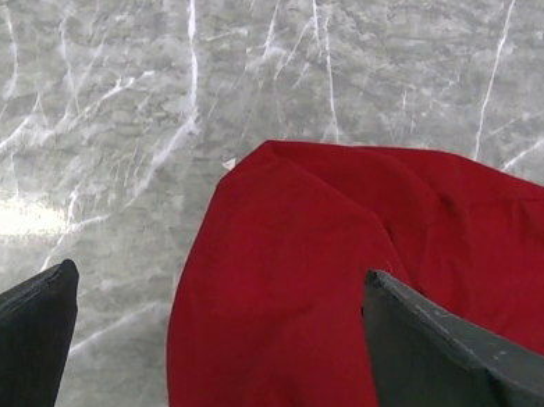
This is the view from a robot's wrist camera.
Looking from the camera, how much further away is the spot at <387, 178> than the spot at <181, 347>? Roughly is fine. Roughly 0.08 metres farther from the camera.
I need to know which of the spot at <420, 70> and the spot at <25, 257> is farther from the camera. The spot at <420, 70>, it's more distant.
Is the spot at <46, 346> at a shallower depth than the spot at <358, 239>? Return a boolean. True
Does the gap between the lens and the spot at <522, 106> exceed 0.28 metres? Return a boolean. True
